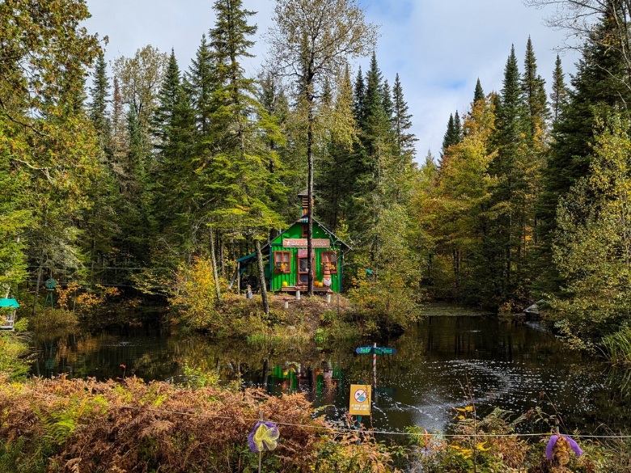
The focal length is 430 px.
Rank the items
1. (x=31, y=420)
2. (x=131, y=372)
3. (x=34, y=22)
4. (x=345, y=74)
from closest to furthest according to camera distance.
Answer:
1. (x=31, y=420)
2. (x=34, y=22)
3. (x=131, y=372)
4. (x=345, y=74)

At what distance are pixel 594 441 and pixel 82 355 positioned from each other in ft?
59.3

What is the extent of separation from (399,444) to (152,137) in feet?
134

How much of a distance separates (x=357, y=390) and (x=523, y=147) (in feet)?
93.1

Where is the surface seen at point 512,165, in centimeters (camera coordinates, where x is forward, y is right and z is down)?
(2978, 1358, -491)

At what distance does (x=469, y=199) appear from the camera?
111 ft

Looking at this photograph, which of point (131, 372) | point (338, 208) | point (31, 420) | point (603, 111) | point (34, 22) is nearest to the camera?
point (31, 420)

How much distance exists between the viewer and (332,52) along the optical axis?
73.2 ft

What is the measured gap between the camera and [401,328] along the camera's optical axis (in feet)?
76.5

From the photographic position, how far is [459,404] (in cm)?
1120

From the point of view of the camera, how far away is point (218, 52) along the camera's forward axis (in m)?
21.2

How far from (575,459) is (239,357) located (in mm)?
14198

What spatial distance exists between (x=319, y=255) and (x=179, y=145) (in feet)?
36.2

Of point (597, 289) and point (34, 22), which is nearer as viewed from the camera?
point (34, 22)

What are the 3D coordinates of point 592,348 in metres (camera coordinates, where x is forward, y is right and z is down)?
(15.61, 10.01, 4.03)

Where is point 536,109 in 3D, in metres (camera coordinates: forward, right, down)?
(44.34, 22.72, -13.04)

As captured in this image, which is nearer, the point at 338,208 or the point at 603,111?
the point at 603,111

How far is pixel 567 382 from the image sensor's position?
13.3 meters

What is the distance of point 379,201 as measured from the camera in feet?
95.6

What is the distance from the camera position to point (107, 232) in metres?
32.1

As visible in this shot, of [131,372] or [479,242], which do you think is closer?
[131,372]

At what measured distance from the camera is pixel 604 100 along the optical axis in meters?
20.6

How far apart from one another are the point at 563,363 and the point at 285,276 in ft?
52.1
